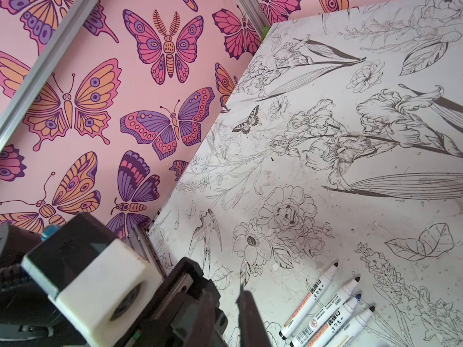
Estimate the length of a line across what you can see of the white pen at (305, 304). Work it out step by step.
Physical size ≈ 12.5 cm
Edge pixels: (281, 337), (337, 263)
Size in pixels = √((337 - 281)² + (337 - 263)²) = 93 px
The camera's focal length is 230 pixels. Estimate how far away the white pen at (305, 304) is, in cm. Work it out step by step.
Distance from the camera = focal length · physical size / size in pixels = 230 · 12.5 / 93 = 30.9 cm
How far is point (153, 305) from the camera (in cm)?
15.4
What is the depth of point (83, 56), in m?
0.515
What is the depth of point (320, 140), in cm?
41.6
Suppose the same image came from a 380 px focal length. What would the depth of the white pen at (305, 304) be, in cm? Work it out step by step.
Distance from the camera = focal length · physical size / size in pixels = 380 · 12.5 / 93 = 51.1 cm
